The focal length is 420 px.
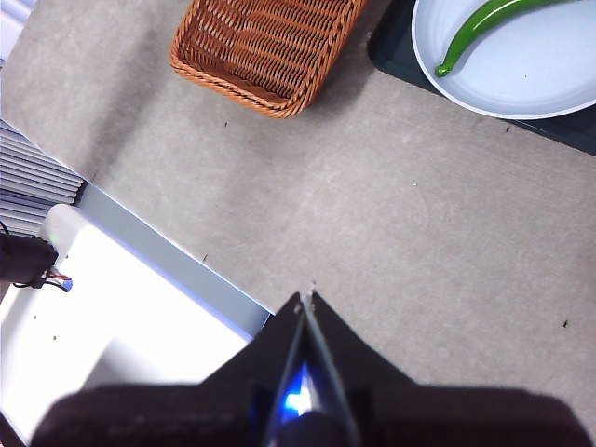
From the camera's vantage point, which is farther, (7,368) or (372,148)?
(7,368)

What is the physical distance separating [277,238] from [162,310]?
16.8cm

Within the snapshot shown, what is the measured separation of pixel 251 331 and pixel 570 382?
0.29m

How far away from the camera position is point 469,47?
386mm

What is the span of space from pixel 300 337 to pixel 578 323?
0.30 meters

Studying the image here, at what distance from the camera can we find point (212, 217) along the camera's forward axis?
481 mm

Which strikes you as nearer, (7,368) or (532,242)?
(532,242)

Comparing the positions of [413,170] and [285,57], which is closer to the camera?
[413,170]

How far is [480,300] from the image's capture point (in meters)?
0.35

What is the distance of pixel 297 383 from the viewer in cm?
10.7

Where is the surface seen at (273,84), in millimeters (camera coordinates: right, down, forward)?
(-36, -153, 466)

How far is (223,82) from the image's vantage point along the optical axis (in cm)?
43.1

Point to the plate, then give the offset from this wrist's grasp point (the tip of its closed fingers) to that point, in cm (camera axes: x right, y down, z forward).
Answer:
(540,79), offset (19.8, -14.6, 22.2)

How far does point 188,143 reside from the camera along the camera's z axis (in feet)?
1.69

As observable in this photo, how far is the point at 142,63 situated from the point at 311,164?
0.31 m

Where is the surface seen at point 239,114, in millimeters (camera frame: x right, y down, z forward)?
(-77, -127, 491)

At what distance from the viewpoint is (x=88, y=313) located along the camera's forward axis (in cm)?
53.3

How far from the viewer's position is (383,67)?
423mm
